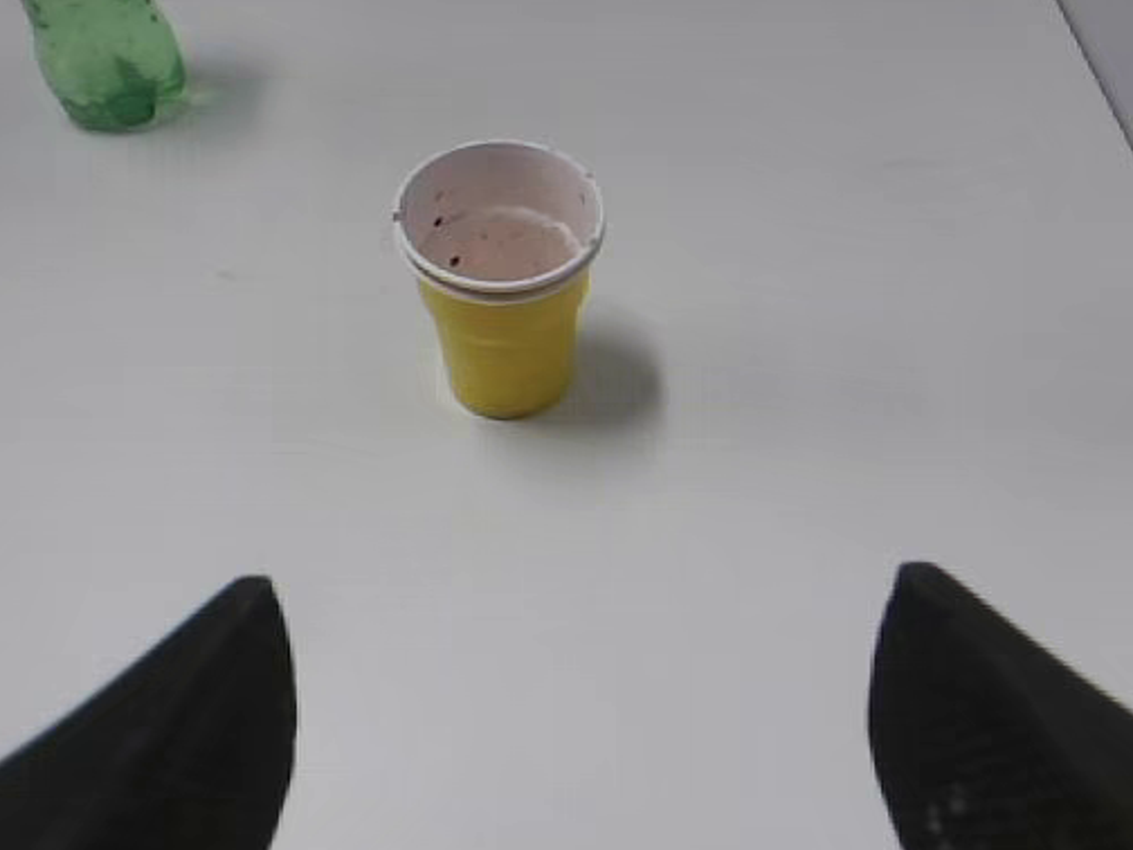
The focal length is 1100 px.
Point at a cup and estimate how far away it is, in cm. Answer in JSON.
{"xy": [497, 216], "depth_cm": 39.7}
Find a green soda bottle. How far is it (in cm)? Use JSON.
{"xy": [109, 52], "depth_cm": 46.9}
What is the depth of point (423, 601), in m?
0.360
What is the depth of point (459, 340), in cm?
36.8
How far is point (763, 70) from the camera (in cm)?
53.5
